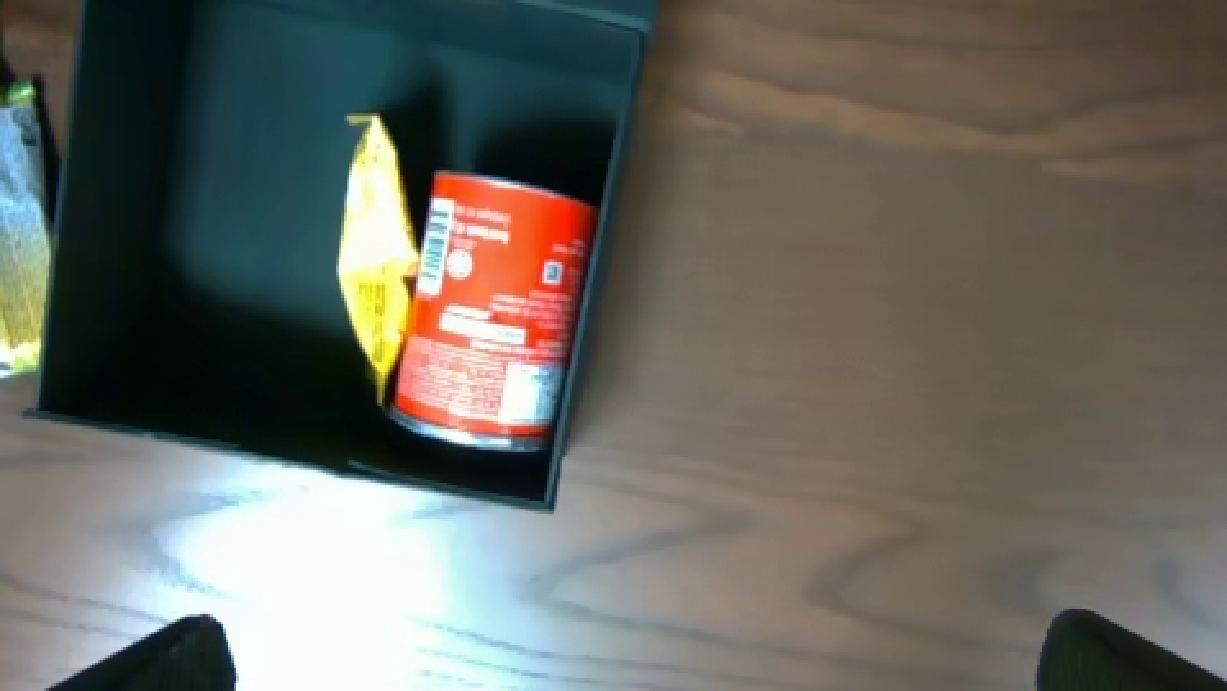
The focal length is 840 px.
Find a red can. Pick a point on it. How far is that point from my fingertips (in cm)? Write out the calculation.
Where the fingertips would meet: at (622, 678), depth ≈ 9.5 cm
Red can: at (509, 232), depth ≈ 31.1 cm
Ahead = object depth - fingertip depth = 31.1 - 9.5 = 21.6 cm
Right of the fingertips ≈ -4.3 cm
Down from the fingertips ≈ -8.7 cm
Total distance = sqrt(ahead^2 + right^2 + down^2) = sqrt(21.6^2 + (-4.3)^2 + (-8.7)^2) = 23.7 cm
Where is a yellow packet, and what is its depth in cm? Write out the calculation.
Location: (378, 268)
Edges: (377, 116), (377, 389)
Size in the image = 389 - 116 = 273 px
True size ≈ 10.8 cm
Distance from the camera = focal length * true size / size in the image = 840 * 10.8 / 273 = 33.2 cm
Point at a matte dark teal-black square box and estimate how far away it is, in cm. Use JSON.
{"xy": [281, 24], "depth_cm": 36.2}
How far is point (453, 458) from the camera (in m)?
0.349
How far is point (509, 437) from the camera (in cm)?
32.3
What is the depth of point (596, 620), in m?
0.408
